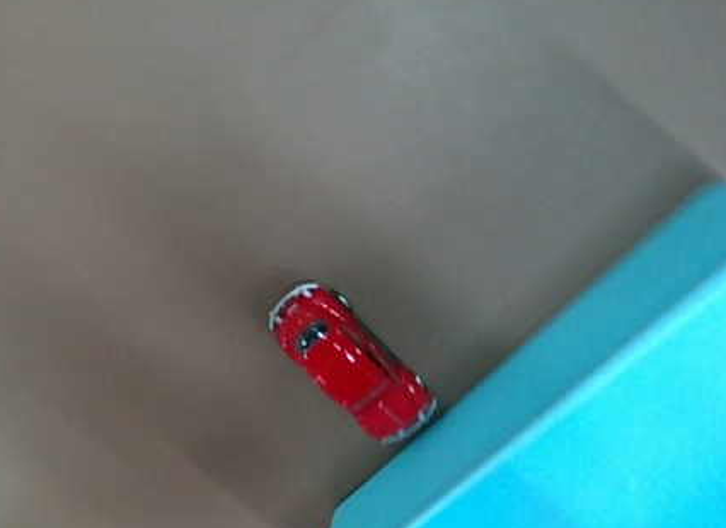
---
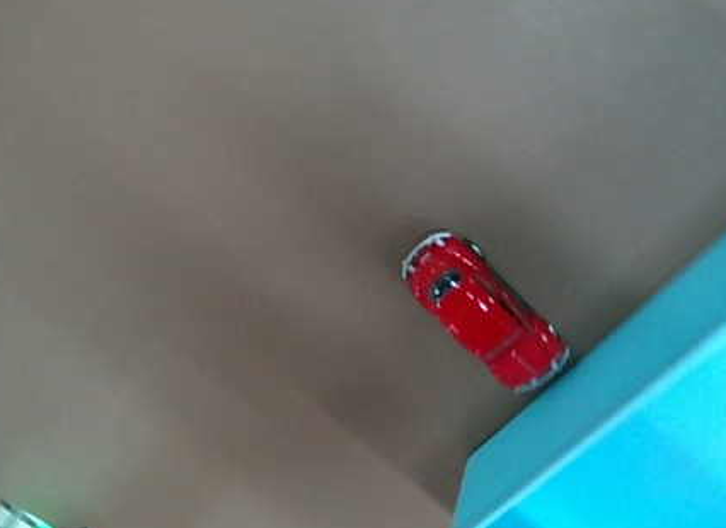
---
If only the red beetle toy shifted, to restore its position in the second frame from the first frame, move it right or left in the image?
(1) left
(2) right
(2) right
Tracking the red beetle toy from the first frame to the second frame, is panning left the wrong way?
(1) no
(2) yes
(2) yes
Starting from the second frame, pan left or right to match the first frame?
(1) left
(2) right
(2) right
